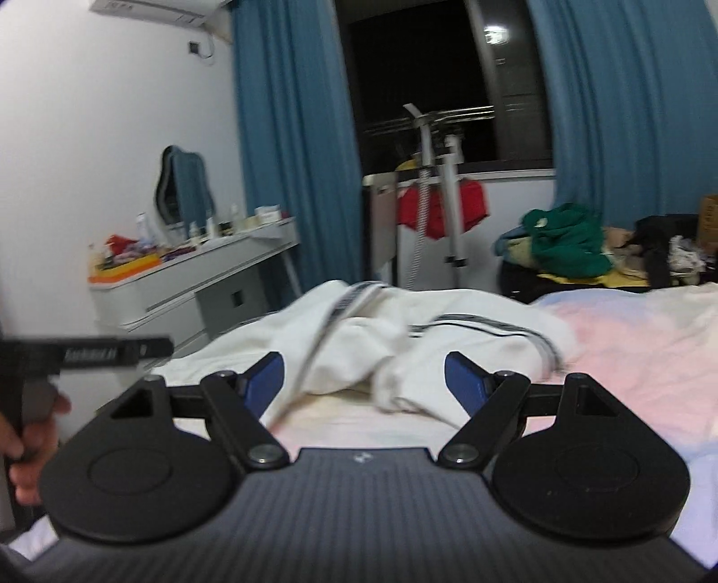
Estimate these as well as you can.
The range from the camera to pixel (363,15) is 165 cm.
Checking pixel (162,288) against pixel (619,383), the one with less depth is pixel (619,383).
A string stretched from pixel (162,288) to pixel (561,115) would measure 191 cm.
The range from the camera to pixel (195,247) is 139 cm.
In this image, the depth of pixel (414,150) is roughly 228 cm.
From where the picture was taken, pixel (561,115) is about 125 cm away.
From the lens, pixel (365,560) is about 4 cm away.
